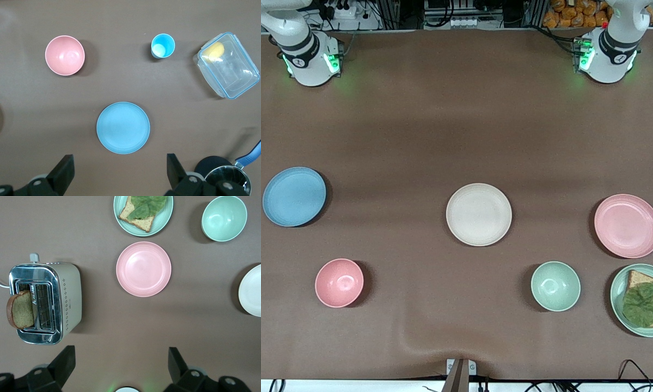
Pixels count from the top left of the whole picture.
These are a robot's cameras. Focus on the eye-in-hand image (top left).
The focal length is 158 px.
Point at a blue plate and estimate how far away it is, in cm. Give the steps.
Location: (123, 128)
Opposite edges: (96, 128), (150, 128)
Span in the image = 150 - 96 = 54 px
Physical span ≈ 20.5 cm
Distance = focal length * physical span / span in the image = 158 * 20.5 / 54 = 60.0 cm
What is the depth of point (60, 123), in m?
0.609
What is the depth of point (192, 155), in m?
0.619
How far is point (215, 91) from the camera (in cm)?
60.0
